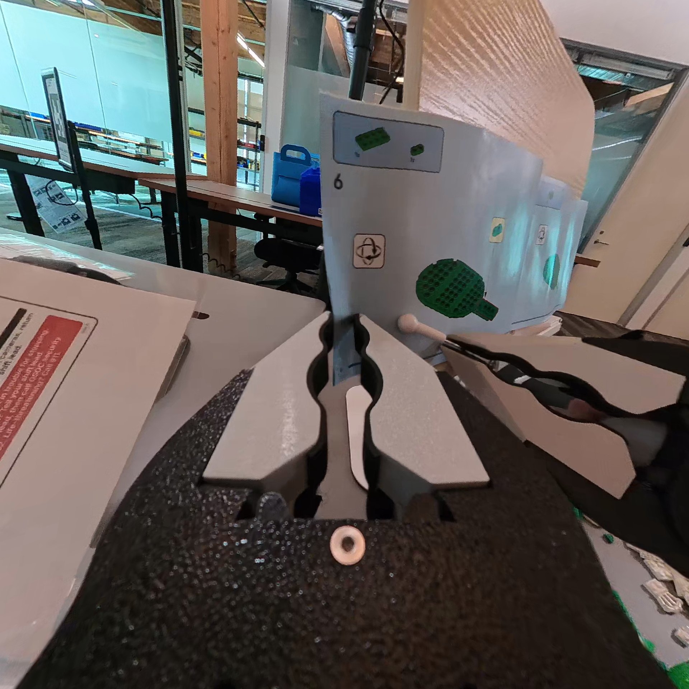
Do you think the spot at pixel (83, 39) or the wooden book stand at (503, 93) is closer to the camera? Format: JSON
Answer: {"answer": "wooden book stand at (503, 93)"}
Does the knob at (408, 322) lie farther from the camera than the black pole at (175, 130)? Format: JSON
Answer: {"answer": false}
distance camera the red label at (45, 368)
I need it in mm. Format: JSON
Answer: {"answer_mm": 162}
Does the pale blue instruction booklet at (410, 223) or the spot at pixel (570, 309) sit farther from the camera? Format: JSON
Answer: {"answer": "spot at pixel (570, 309)"}
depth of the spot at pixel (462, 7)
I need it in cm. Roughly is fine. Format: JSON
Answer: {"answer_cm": 13}
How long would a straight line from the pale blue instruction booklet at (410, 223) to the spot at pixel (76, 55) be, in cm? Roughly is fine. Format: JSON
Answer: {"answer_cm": 518}
